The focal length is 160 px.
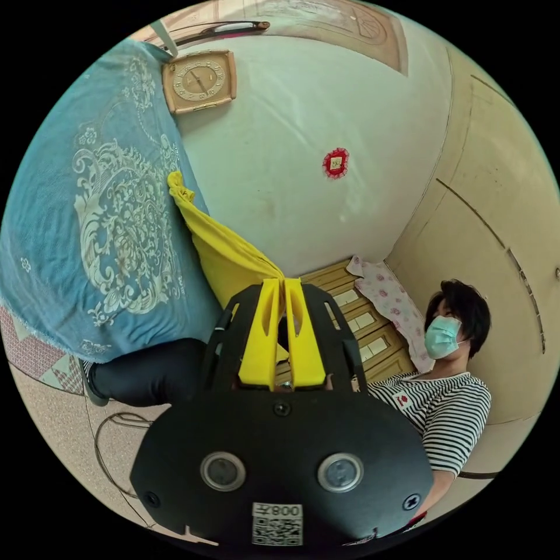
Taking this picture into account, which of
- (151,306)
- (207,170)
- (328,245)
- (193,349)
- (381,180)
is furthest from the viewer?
(328,245)

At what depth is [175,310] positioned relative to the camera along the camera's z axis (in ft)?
1.70

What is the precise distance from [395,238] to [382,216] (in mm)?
1346

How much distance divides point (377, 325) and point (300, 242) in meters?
2.18

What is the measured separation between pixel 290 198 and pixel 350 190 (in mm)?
971

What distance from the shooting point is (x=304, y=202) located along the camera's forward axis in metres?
2.02

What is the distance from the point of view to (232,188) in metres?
1.54

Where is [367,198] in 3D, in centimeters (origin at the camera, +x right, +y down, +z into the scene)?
(142.9, -142.8, 227.8)

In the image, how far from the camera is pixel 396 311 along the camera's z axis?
2.77 meters

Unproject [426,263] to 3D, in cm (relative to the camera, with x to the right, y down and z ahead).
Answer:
(346.3, -50.7, 296.6)

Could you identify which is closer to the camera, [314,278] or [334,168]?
[334,168]

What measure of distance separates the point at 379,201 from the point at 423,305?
2.78 meters

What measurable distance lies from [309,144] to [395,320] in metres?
3.18

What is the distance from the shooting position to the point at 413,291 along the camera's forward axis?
11.273 feet

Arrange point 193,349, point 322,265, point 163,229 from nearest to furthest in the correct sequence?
1. point 193,349
2. point 163,229
3. point 322,265

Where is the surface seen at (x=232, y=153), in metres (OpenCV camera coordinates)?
(-0.471, -1.263, 1.238)

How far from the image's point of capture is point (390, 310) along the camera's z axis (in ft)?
9.24

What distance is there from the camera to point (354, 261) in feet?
11.31

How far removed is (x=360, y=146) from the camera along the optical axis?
1483 mm

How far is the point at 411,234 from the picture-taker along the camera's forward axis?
127.86 inches

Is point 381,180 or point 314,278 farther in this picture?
point 314,278

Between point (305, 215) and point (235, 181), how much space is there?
1.10 m

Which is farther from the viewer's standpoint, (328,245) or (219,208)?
(328,245)
